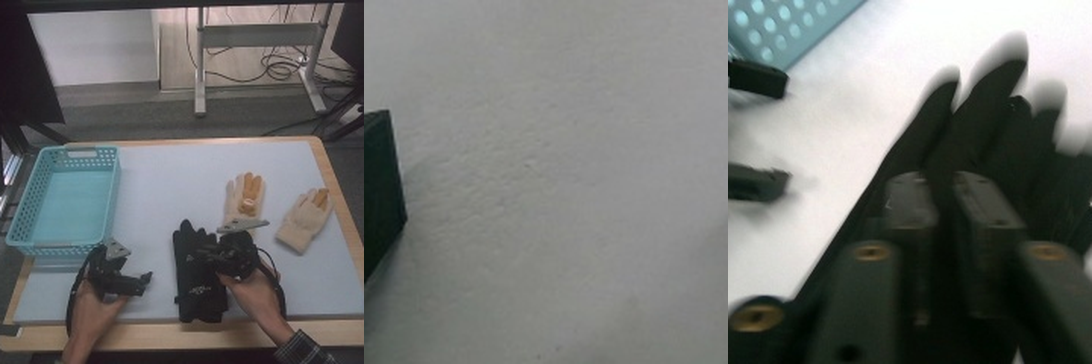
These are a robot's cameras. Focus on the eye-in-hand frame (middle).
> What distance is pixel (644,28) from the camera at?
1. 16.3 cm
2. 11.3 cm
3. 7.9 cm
2. 11.3 cm
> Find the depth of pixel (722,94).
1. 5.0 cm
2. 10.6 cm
2. 10.6 cm
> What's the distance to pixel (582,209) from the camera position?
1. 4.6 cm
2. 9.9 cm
2. 9.9 cm
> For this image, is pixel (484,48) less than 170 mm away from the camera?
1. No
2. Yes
2. Yes
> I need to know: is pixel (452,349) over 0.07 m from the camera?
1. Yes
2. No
1. Yes
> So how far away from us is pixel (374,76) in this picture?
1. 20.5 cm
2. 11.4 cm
2. 11.4 cm
